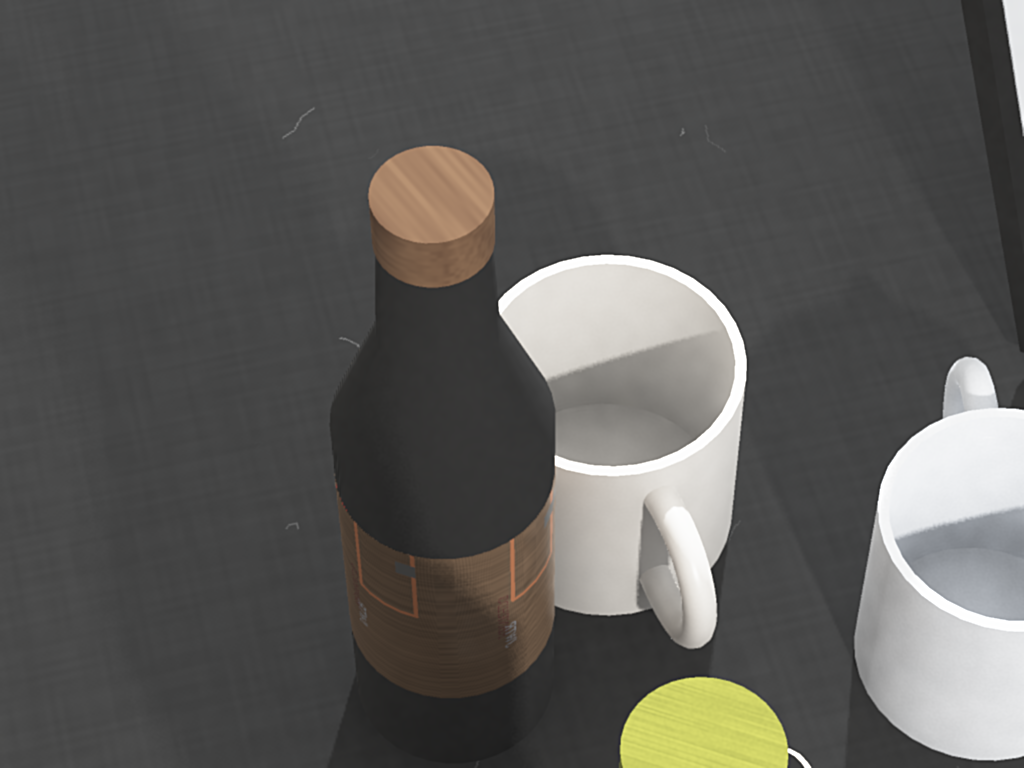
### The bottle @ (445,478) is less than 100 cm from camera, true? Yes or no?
Yes.

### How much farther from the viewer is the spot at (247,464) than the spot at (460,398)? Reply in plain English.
Taking the spot at (460,398) as the reference, the spot at (247,464) is farther away by 19.5 cm.

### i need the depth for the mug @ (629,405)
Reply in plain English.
From where the picture was taken, the mug @ (629,405) is about 90.7 cm away.

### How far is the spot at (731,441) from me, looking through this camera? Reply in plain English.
In this image, the depth of the spot at (731,441) is roughly 82.9 cm.

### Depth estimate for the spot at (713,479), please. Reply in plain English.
In this image, the depth of the spot at (713,479) is roughly 83.1 cm.

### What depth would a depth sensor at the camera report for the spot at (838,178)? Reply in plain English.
Along the camera's viewing axis, the spot at (838,178) is 96.8 cm out.

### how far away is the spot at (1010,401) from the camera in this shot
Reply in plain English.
Seen from the camera, the spot at (1010,401) lies at a depth of 91.3 cm.

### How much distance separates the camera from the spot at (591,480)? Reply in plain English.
Seen from the camera, the spot at (591,480) lies at a depth of 80.6 cm.

